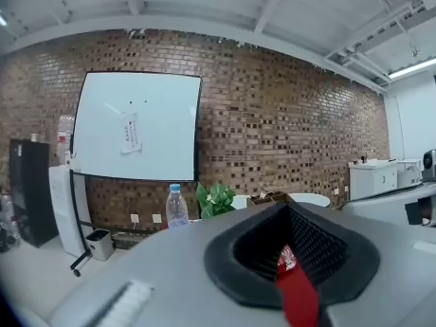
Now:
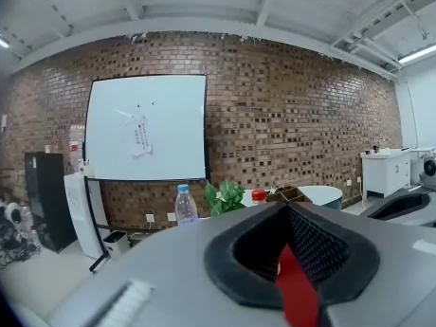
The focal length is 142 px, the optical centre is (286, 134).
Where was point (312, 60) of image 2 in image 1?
[305, 70]
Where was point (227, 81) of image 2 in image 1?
[222, 84]
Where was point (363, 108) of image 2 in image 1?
[352, 119]
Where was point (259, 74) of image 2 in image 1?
[253, 80]
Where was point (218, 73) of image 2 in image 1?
[213, 76]
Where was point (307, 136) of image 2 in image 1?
[297, 144]
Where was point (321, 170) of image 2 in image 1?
[310, 178]
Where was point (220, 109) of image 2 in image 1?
[212, 112]
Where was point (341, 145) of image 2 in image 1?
[330, 154]
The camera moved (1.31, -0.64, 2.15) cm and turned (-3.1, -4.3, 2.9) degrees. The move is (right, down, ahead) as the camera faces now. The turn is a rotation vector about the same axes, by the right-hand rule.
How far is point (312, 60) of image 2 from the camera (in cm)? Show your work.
Match in image 1: (305, 70)
Lens distortion: too large to triangulate
Estimated depth ~ 202.7 cm
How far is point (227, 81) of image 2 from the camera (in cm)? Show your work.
Match in image 1: (222, 84)
Lens distortion: too large to triangulate
Estimated depth ~ 150.3 cm
